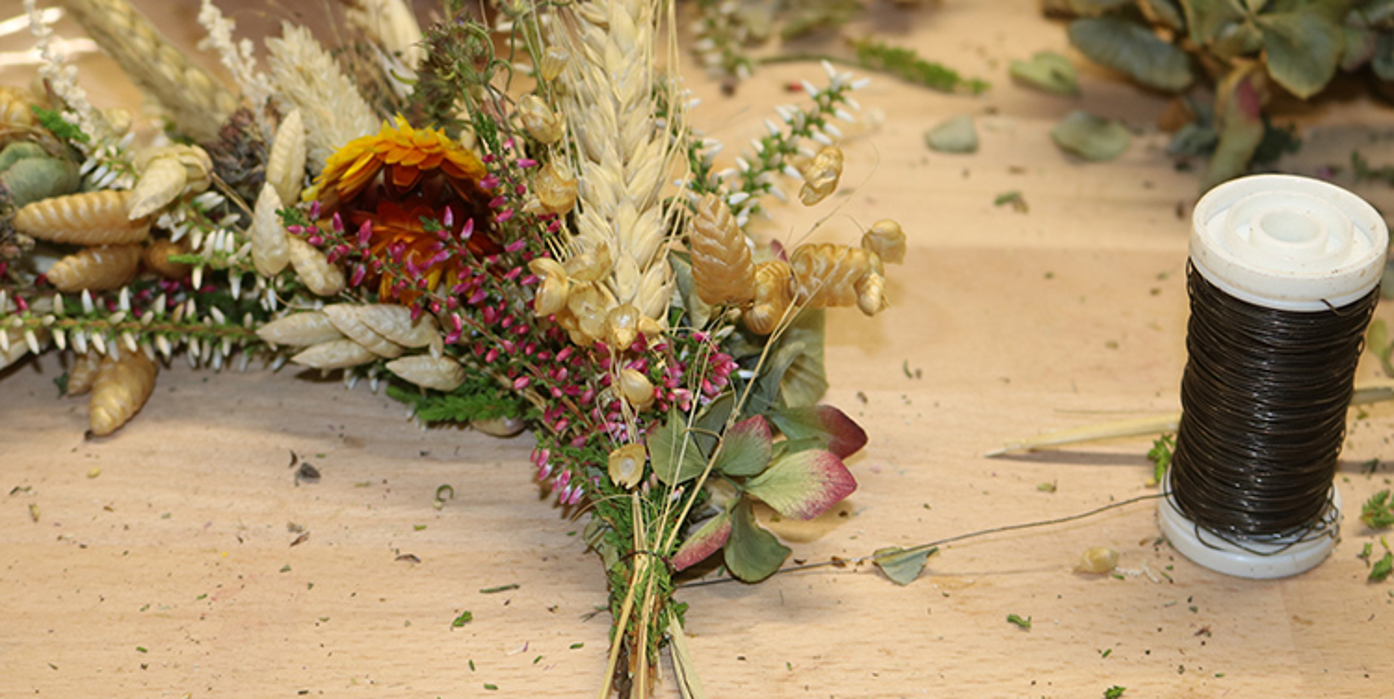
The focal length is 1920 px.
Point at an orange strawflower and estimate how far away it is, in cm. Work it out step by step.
Position in the image: (407, 201)
Edges: (346, 144), (469, 263)
Size in the image = √((469 − 346)² + (263 − 144)²) = 171 px
True size ≈ 3.3 cm
Depth = focal length × true size ÷ size in the image = 1920 × 3.3 ÷ 171 = 37.1 cm
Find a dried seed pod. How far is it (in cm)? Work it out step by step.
Position in the image: (82, 220)
Edges: (15, 218), (149, 222)
Size in the image = √((149 − 15)² + (222 − 218)²) = 134 px
True size ≈ 2.7 cm
Depth = focal length × true size ÷ size in the image = 1920 × 2.7 ÷ 134 = 38.7 cm
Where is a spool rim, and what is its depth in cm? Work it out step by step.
Position in the image: (1251, 549)
Edges: (1162, 534), (1335, 549)
Size in the image = √((1335 − 1162)² + (549 − 534)²) = 174 px
True size ≈ 3.4 cm
Depth = focal length × true size ÷ size in the image = 1920 × 3.4 ÷ 174 = 37.5 cm
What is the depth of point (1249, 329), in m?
0.344
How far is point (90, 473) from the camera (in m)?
0.400
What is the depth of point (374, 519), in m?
0.388
